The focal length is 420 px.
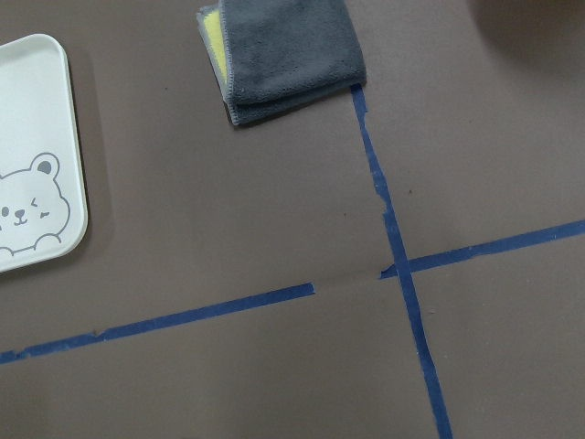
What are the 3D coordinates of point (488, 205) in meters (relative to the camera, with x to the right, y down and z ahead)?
(0.151, -0.010, 0.326)

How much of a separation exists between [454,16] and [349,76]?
0.338 feet

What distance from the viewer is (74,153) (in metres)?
0.389

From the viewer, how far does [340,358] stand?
1.076 ft

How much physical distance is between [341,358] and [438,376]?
0.072 meters

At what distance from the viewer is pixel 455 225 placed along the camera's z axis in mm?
328

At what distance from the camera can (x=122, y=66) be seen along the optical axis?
404 mm

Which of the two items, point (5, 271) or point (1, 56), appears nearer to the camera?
point (5, 271)

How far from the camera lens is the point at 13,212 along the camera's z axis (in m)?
0.397

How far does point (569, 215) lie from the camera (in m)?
0.315

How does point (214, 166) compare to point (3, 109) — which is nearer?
point (214, 166)

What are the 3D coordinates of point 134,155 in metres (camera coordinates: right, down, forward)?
(-0.145, -0.058, 0.387)

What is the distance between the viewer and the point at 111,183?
38.6 centimetres

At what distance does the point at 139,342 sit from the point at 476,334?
0.271 meters

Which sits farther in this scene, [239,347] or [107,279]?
[107,279]

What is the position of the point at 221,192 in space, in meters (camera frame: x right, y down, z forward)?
(-0.062, -0.022, 0.366)

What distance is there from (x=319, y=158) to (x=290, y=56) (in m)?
0.092

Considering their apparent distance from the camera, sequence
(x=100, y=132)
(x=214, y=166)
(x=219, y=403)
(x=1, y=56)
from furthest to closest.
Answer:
1. (x=1, y=56)
2. (x=100, y=132)
3. (x=214, y=166)
4. (x=219, y=403)

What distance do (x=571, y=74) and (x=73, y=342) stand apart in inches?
18.43

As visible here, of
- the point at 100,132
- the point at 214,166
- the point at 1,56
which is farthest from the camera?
the point at 1,56

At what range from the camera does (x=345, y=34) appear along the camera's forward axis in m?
0.356

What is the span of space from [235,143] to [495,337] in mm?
259

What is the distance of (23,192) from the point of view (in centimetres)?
39.9
